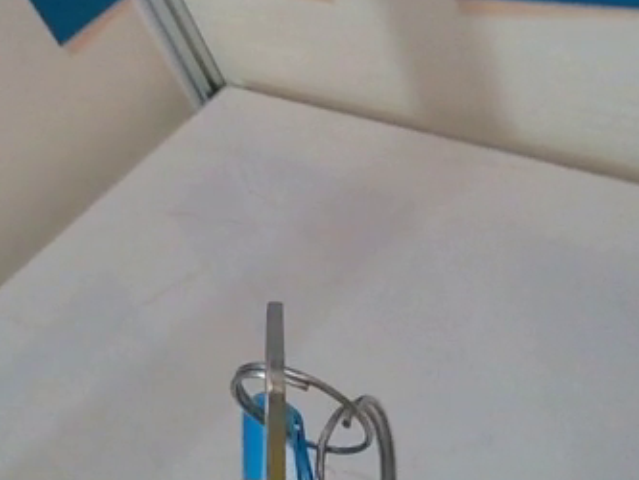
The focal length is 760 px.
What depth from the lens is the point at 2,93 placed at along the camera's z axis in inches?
29.94

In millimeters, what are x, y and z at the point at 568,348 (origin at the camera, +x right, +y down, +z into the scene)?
(153, 67, 472)

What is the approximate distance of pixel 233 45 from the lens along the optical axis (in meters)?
0.83

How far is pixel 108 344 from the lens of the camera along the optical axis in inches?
24.61

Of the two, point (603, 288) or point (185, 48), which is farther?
point (185, 48)

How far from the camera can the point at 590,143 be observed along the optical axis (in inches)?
22.62

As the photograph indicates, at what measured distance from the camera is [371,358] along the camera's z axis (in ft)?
1.70

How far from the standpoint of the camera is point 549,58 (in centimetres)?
54.6

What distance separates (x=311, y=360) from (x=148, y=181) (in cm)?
34.0

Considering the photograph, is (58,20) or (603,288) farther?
(58,20)

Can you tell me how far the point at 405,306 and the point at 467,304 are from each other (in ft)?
0.14

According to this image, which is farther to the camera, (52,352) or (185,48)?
(185,48)

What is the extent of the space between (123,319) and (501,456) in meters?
0.35

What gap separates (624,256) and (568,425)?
0.13m

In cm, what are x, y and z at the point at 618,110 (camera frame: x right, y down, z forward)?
(20.6, -8.9, 53.5)

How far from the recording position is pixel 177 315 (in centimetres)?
62.0

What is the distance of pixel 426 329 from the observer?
520mm

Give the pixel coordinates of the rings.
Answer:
[348,429]
